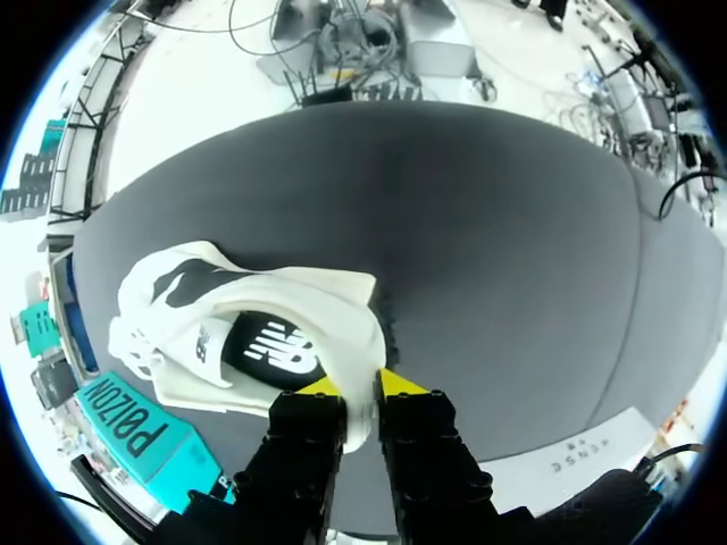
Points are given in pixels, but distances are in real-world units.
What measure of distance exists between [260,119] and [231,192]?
0.072 meters

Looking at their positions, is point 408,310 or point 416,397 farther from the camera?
point 408,310

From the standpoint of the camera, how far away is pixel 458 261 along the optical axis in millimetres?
169

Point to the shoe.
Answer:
(227,328)

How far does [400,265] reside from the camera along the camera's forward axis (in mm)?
176

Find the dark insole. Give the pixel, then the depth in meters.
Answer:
(269, 350), 0.137 meters

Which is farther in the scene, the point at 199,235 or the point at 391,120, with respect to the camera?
the point at 199,235

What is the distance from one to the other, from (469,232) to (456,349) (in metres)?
0.095

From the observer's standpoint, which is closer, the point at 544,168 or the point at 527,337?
the point at 544,168

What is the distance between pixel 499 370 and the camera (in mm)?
182

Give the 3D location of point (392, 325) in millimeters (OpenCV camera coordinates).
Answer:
(22, 37, 186)

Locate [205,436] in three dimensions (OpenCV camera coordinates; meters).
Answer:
(-0.268, 0.265, 0.270)

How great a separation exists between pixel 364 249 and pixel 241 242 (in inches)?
4.29

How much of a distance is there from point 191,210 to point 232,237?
0.067 meters

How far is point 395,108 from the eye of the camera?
0.499ft

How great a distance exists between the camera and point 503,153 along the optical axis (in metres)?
0.147

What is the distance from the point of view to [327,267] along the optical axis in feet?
0.601

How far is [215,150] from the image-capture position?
0.177 meters

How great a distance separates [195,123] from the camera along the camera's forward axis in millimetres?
891
